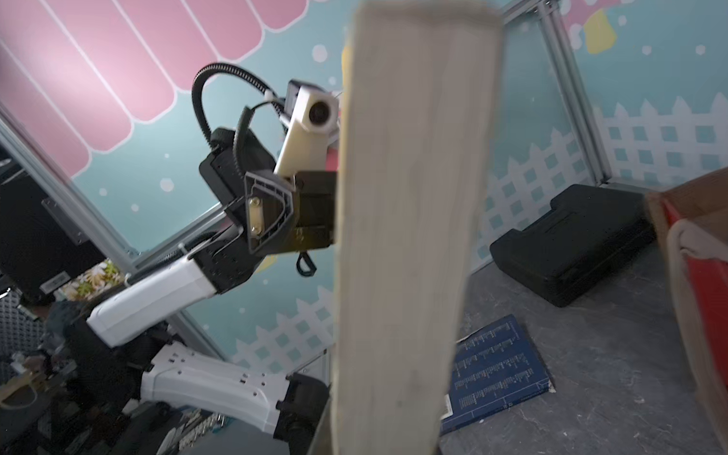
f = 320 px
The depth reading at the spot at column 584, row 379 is 40.9 cm.
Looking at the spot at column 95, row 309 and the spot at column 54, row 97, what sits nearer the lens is the spot at column 95, row 309.
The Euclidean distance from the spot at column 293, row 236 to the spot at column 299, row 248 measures 1.4 cm.
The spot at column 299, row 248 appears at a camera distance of 29.6 cm.
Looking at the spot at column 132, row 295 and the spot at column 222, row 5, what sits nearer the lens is the spot at column 132, row 295.
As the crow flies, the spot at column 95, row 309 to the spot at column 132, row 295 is 5.9 cm.
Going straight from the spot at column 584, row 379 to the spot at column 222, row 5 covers 84.0 cm.
